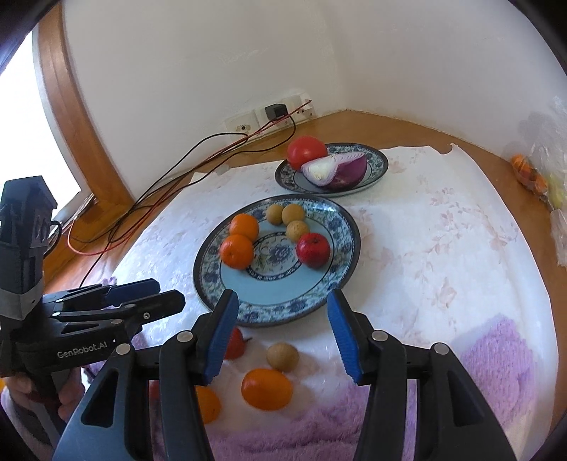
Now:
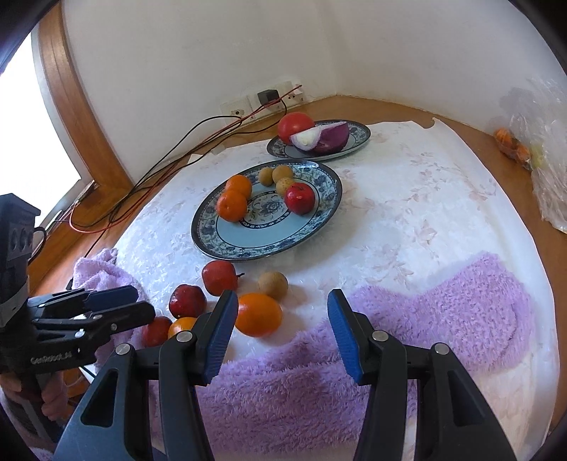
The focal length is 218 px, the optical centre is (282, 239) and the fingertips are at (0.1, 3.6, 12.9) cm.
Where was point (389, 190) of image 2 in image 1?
[409, 238]
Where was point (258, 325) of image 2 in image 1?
[266, 401]
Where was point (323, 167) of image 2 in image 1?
[338, 207]
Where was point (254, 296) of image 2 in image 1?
[262, 372]
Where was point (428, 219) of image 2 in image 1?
[449, 276]
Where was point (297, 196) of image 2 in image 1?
[311, 250]
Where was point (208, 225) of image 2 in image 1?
[211, 269]
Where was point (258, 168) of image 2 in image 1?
[266, 203]
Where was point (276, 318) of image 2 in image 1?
[285, 393]
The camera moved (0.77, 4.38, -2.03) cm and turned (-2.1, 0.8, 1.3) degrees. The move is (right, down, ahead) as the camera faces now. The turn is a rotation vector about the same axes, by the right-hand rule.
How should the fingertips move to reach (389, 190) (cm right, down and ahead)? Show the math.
Match in image 1: (409, 238)
Lens distortion: too large to triangulate
Estimated depth: about 21.7 cm
Right of the camera: about 11.9 cm
Down from the camera: about -5.4 cm
From the fingertips = (right, down, depth) - fingertips = (11.9, -5.4, 21.7) - (0.1, 3.6, 12.9) = (11.8, -9.0, 8.8) cm
Between the fingers? no
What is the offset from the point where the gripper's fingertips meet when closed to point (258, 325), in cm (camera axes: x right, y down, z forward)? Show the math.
Match in image 1: (266, 401)
Lens distortion: too large to triangulate
Estimated depth: about 13.1 cm
Right of the camera: about -1.5 cm
Down from the camera: about 5.4 cm
From the fingertips = (right, down, depth) - fingertips = (-1.5, 5.4, 13.1) - (0.1, 3.6, 12.9) = (-1.6, 1.8, 0.2) cm
Between the fingers? maybe
